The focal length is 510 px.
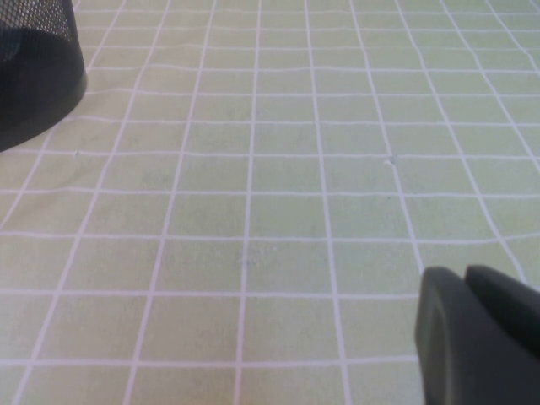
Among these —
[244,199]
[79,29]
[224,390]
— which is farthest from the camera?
[79,29]

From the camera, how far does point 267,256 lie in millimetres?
338

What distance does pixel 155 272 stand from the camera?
32.7 centimetres

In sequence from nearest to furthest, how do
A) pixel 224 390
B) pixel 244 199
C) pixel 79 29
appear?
pixel 224 390
pixel 244 199
pixel 79 29

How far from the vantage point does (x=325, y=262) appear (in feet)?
1.097

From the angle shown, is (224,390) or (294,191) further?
(294,191)

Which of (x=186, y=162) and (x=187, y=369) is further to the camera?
(x=186, y=162)

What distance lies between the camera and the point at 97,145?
43.3cm

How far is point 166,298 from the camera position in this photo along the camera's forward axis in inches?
12.24

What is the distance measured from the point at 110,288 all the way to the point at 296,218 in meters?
0.135

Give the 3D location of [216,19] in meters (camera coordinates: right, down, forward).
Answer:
(-0.063, -0.235, 0.624)

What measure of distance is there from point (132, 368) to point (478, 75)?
1.468ft

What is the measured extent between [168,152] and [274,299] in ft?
0.582

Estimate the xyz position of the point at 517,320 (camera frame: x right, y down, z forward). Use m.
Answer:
(0.045, 0.019, 0.094)

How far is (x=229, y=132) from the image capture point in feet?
1.477

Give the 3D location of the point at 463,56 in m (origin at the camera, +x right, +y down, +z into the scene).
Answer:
(0.212, -0.172, 0.562)

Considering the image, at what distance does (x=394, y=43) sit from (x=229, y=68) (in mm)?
193

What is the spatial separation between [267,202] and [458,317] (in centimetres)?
29.4

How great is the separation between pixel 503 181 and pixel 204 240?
237 mm

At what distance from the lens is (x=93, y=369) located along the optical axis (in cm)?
27.4

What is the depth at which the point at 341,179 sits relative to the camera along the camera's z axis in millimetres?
402

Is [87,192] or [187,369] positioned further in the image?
[87,192]

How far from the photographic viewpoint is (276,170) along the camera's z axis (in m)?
0.410
